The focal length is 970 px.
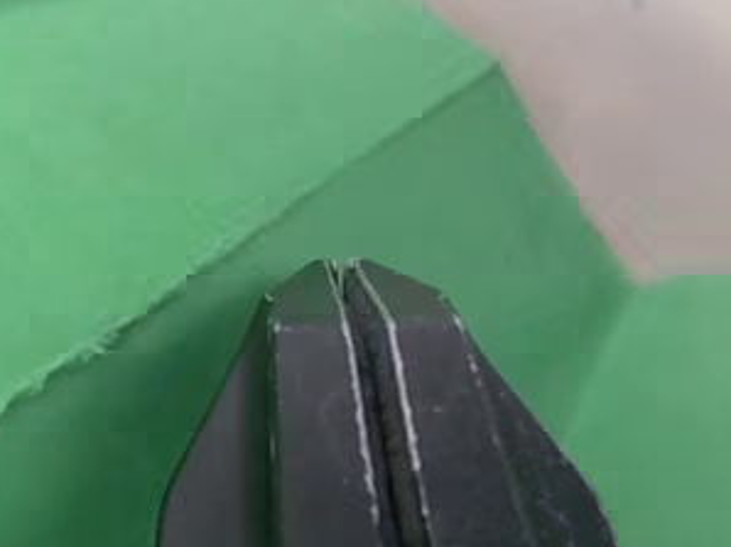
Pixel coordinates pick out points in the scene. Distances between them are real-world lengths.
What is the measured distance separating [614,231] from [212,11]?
0.069 m

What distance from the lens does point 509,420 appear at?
6.9 cm

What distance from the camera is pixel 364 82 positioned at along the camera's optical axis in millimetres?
132

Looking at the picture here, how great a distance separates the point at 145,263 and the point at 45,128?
0.019 meters

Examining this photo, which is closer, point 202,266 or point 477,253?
point 202,266

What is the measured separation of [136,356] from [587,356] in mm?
64

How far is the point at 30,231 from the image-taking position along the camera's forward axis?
3.60 inches

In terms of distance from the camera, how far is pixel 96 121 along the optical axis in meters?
0.104

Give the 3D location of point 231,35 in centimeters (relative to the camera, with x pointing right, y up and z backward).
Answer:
(-1.7, 3.1, -12.2)

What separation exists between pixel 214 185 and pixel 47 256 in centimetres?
2.2

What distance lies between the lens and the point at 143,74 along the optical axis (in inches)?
4.36

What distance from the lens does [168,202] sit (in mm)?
102

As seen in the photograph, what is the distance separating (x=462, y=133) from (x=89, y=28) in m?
0.055

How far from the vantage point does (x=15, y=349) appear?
0.084 m

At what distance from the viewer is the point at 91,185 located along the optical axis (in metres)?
0.098

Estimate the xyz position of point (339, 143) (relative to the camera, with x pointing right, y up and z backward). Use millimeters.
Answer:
(-4, 16, -122)

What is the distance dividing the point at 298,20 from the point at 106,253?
52 mm

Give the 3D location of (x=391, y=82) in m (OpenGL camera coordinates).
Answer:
(0.003, 0.027, -0.135)

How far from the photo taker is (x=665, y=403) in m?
0.131
